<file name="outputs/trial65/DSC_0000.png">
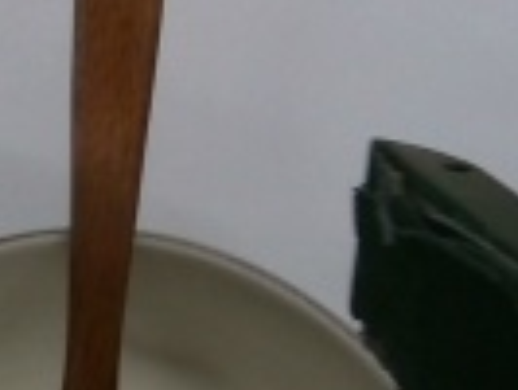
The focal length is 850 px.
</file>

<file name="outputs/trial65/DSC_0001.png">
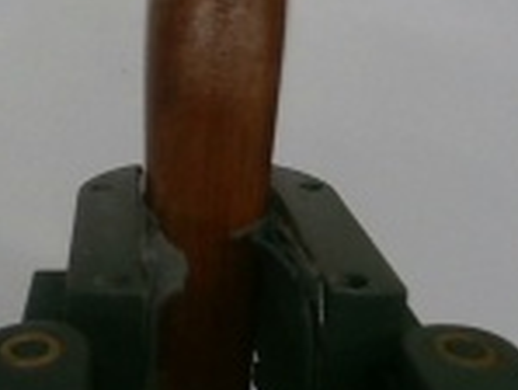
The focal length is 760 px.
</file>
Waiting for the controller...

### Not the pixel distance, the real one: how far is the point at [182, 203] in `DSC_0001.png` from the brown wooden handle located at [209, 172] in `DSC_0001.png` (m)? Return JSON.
{"estimate_m": 0.005}

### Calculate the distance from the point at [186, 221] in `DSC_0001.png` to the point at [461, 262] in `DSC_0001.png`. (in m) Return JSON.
{"estimate_m": 0.134}

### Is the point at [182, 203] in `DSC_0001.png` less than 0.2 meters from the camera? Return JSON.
{"estimate": true}

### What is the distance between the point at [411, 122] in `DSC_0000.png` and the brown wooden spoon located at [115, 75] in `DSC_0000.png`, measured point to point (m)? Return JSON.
{"estimate_m": 0.145}

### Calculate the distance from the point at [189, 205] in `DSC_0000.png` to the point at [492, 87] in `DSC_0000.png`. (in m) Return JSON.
{"estimate_m": 0.099}

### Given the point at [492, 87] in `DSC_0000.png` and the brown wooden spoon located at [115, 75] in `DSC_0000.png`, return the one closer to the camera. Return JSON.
{"estimate": "brown wooden spoon located at [115, 75] in `DSC_0000.png`"}

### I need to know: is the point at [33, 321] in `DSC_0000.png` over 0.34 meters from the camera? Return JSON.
{"estimate": false}

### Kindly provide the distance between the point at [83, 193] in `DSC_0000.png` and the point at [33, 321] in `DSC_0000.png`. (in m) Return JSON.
{"estimate_m": 0.029}

